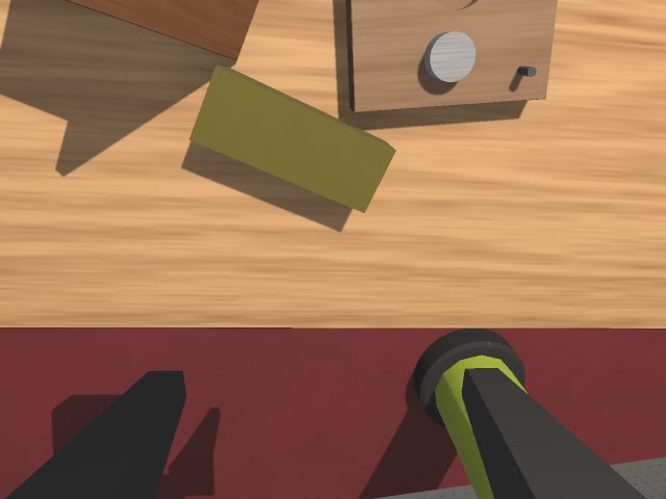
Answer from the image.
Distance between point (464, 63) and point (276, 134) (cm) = 11.8
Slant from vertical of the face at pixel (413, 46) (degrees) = 90
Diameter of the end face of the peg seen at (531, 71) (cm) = 0.6
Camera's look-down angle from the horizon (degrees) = 66
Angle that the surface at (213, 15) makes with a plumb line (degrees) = 28
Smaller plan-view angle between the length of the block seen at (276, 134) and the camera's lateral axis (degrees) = 25
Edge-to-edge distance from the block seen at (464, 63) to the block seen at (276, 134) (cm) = 0.9
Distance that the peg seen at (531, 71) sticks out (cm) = 1.3
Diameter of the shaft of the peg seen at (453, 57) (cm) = 2.7
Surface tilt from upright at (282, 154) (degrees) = 90
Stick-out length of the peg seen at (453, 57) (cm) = 1.1
